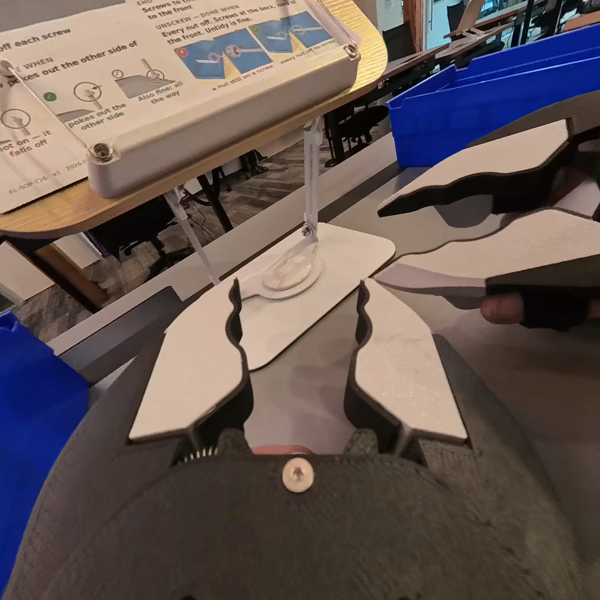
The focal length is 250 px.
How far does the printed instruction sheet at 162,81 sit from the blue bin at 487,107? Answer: ~36.8 centimeters.
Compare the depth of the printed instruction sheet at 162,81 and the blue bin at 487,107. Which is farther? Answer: The blue bin.
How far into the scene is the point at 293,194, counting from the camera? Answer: ~53.0 centimeters.
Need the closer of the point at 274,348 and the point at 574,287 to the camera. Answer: The point at 574,287.
